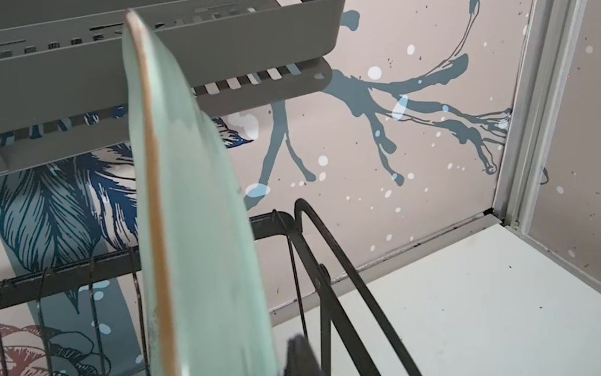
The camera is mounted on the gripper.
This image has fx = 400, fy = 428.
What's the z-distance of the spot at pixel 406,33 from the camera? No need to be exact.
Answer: About 46 centimetres from the camera.
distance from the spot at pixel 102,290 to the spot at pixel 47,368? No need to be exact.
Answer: Around 9 centimetres.
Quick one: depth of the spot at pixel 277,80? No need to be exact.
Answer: Depth: 23 centimetres.
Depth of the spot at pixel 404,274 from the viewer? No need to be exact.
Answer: Roughly 57 centimetres from the viewpoint.
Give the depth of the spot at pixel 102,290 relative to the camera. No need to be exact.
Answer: It's roughly 42 centimetres from the lens.
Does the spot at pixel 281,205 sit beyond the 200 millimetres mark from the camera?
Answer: yes
